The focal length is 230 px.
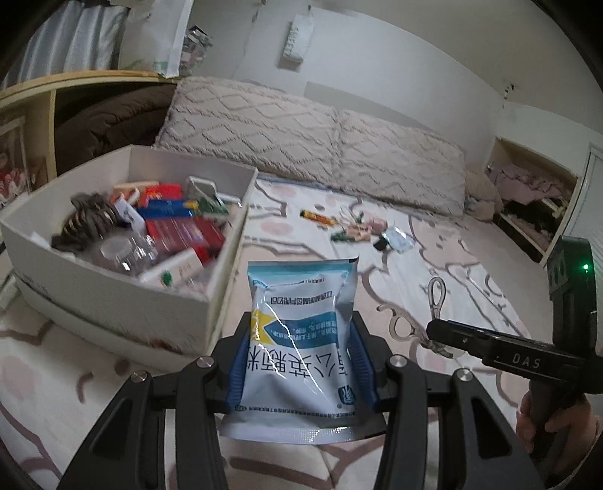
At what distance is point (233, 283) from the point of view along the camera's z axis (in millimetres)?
302

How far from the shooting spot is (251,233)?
419mm

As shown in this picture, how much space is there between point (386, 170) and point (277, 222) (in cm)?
58.8

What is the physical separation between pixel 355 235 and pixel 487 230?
3.363ft

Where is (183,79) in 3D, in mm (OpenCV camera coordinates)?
(-455, -708, 622)

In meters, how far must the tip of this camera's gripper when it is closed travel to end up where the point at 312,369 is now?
0.043

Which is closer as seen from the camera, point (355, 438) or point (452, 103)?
point (355, 438)

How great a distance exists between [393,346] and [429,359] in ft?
0.191

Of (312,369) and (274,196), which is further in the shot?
(274,196)

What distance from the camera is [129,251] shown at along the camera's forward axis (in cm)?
15.5

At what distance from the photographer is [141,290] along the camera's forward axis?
0.380ft

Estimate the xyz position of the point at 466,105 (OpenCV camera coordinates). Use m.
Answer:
(1.129, -1.032, 0.985)

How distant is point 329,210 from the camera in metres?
0.548

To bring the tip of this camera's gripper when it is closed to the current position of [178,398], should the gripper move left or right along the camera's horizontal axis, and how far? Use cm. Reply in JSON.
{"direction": "left", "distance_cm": 3.7}

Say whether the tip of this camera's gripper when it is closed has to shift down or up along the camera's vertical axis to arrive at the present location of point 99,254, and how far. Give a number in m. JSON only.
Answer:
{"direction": "up", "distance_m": 0.039}

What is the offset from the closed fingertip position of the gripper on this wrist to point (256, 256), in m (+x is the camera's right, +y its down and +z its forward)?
(-0.067, -0.040, 0.232)

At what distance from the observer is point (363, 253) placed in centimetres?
43.8

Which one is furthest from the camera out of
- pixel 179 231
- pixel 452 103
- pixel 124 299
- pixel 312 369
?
pixel 452 103

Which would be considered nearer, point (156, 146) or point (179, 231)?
point (179, 231)

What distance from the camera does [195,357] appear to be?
0.518ft

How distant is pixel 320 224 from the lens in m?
0.498

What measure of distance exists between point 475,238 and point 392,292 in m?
0.789

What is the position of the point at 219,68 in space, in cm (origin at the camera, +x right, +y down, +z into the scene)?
(-45.3, -108.0, 92.4)

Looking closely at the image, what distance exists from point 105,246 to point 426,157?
3.595 feet

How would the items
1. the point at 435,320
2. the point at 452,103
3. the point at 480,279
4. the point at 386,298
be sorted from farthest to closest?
the point at 452,103 > the point at 480,279 > the point at 386,298 > the point at 435,320

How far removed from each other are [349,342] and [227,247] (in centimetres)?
11.6

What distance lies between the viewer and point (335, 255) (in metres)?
0.410
